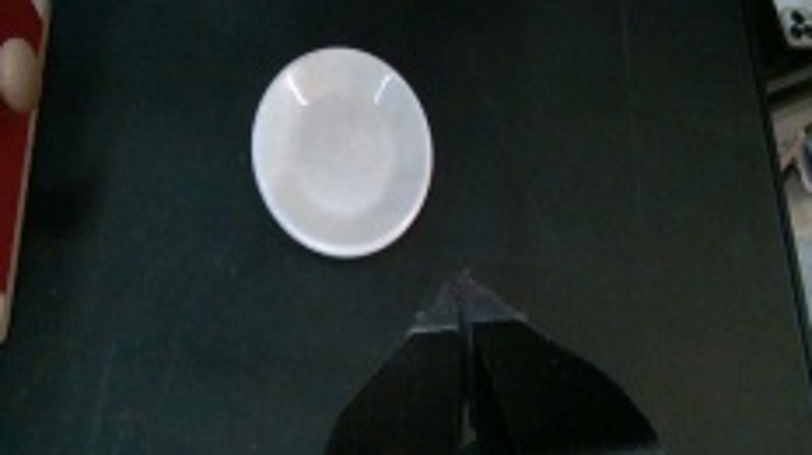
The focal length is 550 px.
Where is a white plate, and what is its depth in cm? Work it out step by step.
Location: (344, 152)
Edges: (253, 152), (432, 152)
Size in pixels = 432 - 253 = 179 px
True size ≈ 10.6 cm
Distance = focal length * true size / size in pixels = 550 * 10.6 / 179 = 32.6 cm
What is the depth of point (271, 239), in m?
0.316
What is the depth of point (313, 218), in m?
0.318
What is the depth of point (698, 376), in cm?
35.1
